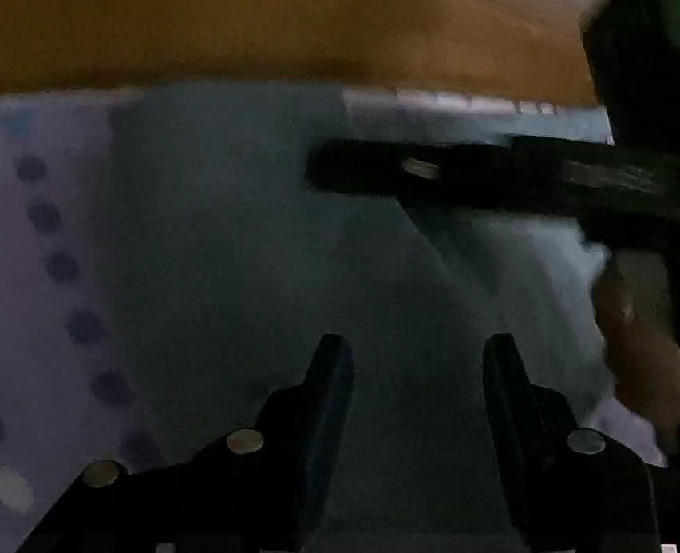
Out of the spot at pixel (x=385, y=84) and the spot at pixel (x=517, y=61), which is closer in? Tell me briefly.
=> Closer: the spot at pixel (x=385, y=84)
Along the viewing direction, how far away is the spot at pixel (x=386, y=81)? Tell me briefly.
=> Looks like 0.28 metres.
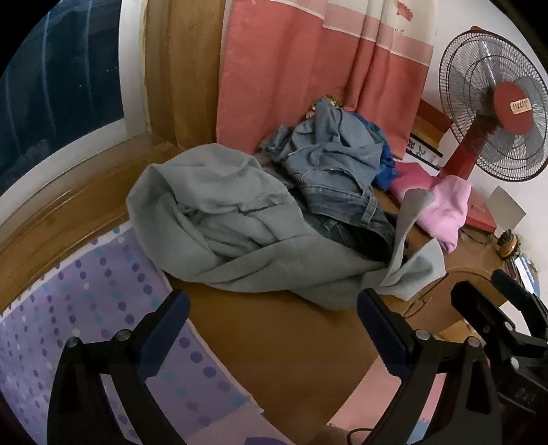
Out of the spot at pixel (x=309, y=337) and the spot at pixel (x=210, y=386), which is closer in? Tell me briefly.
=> Closer: the spot at pixel (x=210, y=386)
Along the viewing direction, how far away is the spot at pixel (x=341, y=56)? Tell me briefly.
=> Looks like 0.36 metres.
